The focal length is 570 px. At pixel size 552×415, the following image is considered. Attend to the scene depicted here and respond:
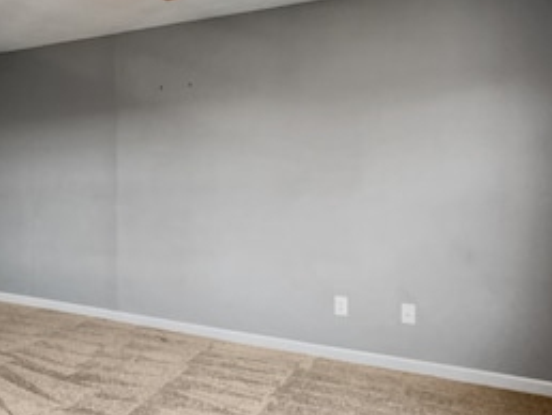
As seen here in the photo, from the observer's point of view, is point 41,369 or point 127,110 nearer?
point 41,369

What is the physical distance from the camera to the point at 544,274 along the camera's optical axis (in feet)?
12.1

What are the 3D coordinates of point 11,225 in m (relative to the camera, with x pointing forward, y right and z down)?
(5.06, -2.53, 0.17)

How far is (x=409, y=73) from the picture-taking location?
386 centimetres

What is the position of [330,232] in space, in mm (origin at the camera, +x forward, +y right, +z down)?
(4063, 312, 163)

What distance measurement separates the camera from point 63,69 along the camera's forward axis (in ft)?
15.7

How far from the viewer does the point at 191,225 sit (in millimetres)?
4421

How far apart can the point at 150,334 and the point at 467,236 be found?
227cm

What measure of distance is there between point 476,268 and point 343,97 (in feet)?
4.31

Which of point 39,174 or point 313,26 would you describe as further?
point 39,174

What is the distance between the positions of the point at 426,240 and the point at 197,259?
159 centimetres

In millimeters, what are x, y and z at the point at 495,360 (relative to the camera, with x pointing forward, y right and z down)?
(3792, 1201, 892)

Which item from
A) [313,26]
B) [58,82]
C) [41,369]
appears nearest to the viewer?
[41,369]

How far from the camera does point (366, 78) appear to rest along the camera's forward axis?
12.9 ft

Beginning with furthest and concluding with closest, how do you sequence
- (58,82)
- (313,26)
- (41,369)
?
(58,82) > (313,26) > (41,369)

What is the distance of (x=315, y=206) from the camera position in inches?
161

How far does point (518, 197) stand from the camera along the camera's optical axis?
3719 millimetres

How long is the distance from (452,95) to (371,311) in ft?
4.67

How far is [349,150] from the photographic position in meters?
4.00

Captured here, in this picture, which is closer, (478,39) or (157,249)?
(478,39)

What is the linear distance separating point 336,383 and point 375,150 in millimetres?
1477

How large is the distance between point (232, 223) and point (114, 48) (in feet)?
5.85

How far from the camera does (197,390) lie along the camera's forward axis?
3.31 metres
